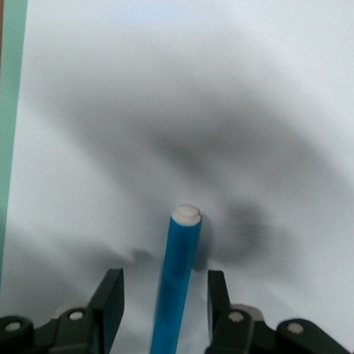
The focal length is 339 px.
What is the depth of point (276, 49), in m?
0.157
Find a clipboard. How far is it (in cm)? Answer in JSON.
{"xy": [275, 114], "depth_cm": 16.4}
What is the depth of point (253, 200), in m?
0.176
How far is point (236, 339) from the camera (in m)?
0.104
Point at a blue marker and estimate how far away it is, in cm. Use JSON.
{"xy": [176, 292], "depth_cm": 18.0}
